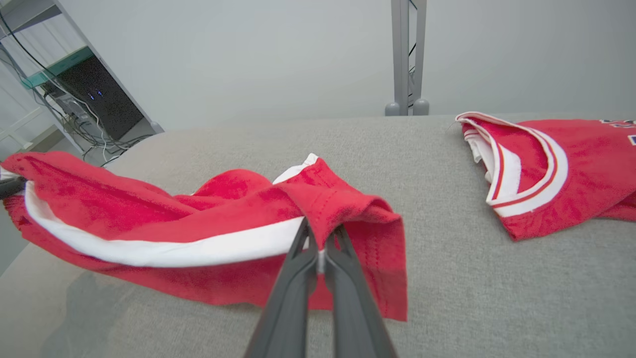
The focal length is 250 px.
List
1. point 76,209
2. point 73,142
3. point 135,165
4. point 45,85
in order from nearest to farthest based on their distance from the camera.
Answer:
1. point 76,209
2. point 135,165
3. point 45,85
4. point 73,142

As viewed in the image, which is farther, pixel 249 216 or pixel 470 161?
pixel 470 161

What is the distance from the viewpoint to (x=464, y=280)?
195 millimetres

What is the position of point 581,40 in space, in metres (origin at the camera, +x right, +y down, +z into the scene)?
(0.515, -0.271, 0.443)

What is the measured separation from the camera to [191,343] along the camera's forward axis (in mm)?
218

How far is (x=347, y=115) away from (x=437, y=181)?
49.2 cm

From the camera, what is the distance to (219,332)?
216 mm

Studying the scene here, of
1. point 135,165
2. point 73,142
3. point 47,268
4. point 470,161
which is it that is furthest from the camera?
point 73,142

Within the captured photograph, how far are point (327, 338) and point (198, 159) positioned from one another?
0.363m

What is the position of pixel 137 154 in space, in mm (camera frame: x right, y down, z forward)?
(-401, -54, 540)

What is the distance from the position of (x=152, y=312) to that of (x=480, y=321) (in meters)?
0.299

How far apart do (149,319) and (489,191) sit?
1.169 feet

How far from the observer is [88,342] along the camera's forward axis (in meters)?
0.248

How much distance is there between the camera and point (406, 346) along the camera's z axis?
17.6 centimetres

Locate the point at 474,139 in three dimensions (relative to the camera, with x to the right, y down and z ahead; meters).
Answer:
(0.188, -0.047, 0.290)

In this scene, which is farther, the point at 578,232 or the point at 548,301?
the point at 578,232

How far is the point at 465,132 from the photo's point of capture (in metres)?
0.310

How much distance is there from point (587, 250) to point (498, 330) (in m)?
0.106

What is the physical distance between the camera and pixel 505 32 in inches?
18.86

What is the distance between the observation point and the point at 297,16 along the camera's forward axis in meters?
0.569

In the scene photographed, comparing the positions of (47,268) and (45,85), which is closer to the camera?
(47,268)

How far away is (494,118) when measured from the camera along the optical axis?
28.4 centimetres

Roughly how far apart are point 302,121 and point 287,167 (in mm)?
149
